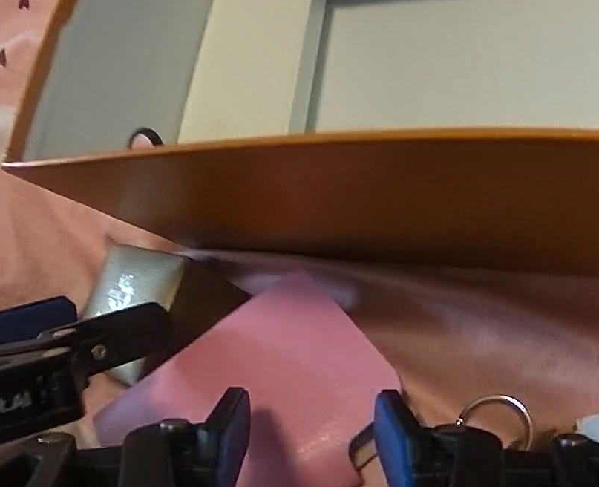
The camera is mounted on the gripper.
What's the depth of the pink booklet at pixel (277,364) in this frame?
18.3 centimetres
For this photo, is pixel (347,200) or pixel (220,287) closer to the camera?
Pixel (347,200)
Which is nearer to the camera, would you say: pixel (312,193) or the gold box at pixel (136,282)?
Pixel (312,193)
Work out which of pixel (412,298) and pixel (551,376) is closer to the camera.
Pixel (551,376)
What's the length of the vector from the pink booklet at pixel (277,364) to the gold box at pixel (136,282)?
6.9 centimetres
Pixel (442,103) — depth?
22.6 centimetres
